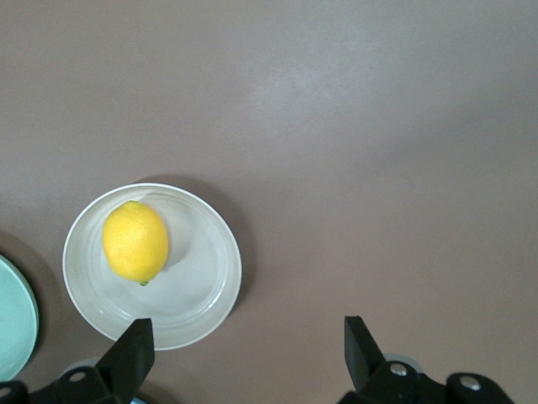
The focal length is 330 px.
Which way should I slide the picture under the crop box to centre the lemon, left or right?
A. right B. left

A.

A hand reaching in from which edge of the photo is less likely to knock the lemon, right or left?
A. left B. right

B.

